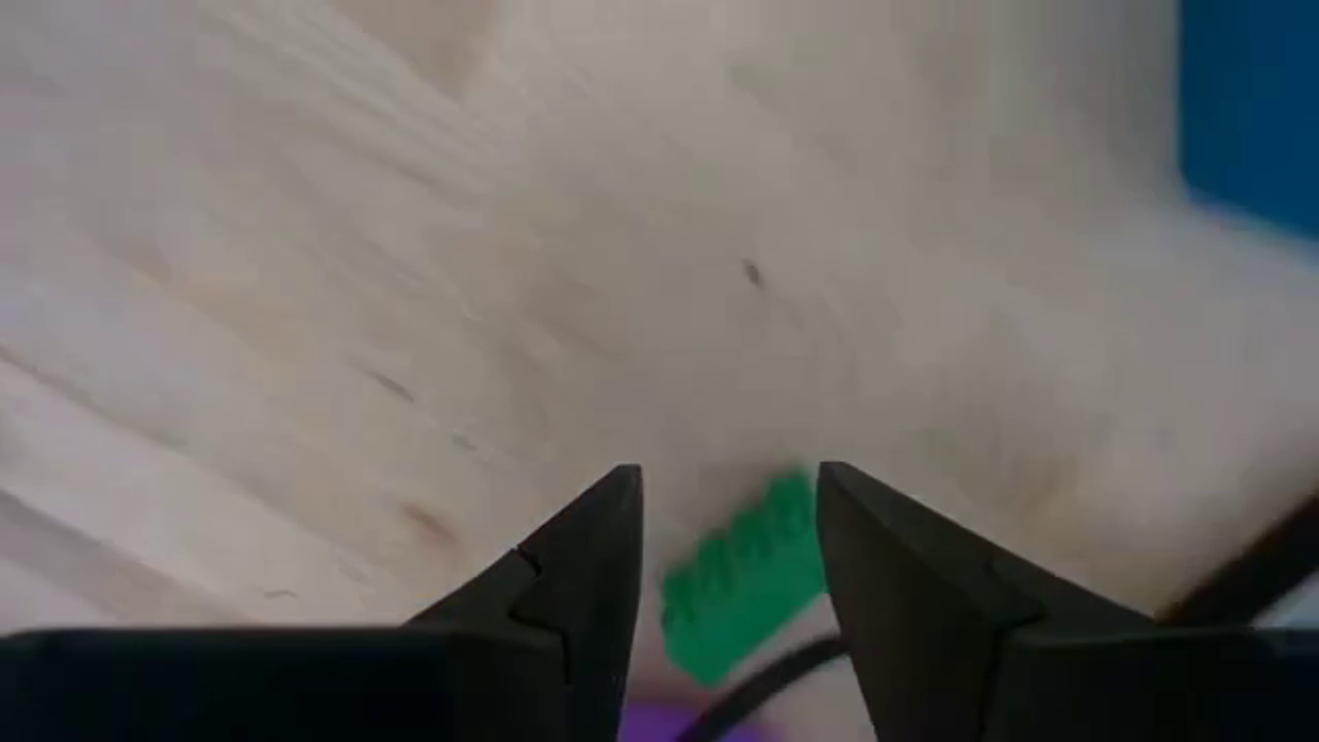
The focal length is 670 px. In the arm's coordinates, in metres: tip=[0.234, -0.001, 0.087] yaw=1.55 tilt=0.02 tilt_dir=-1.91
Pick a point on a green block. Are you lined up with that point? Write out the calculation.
Green block: at (749, 580)
Spot straight below the gripper: (706, 330)
Offset right in the image ≈ 0.012 m
Offset up in the image ≈ -0.065 m
Image right, in the arm's axes = (cos(yaw), sin(yaw)) = (cos(1.55), sin(1.55)) = (0.021, 1.000)
Image up, in the arm's axes = (-sin(yaw), cos(yaw)) = (-1.000, 0.021)
Move = offset right × image right + offset up × image up = 0.012 × (0.021, 1.000) + (-0.065) × (-1.000, 0.021) = (0.065, 0.011) m
Target = tip + move = (0.234, -0.001) + (0.065, 0.011) = (0.299, 0.010) m
Length of the move = √(0.065² + 0.011²) = 0.066 m
Lined up (within 0.02 m)? 0.066 ≥ 0.02, so no
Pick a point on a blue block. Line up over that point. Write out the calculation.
Blue block: at (1247, 38)
Spot straight below the gripper: (706, 330)
Offset right in the image ≈ 0.115 m
Offset up in the image ≈ 0.074 m
Image right, in the arm's axes = (cos(yaw), sin(yaw)) = (cos(1.55), sin(1.55)) = (0.021, 1.000)
Image up, in the arm's axes = (-sin(yaw), cos(yaw)) = (-1.000, 0.021)
Move = offset right × image right + offset up × image up = 0.115 × (0.021, 1.000) + 0.074 × (-1.000, 0.021) = (-0.072, 0.117) m
Target = tip + move = (0.234, -0.001) + (-0.072, 0.117) = (0.162, 0.116) m
Length of the move = √((-0.072)² + 0.117²) = 0.137 m
Already lined up (within 0.02 m)? 0.137 ≥ 0.02, so no
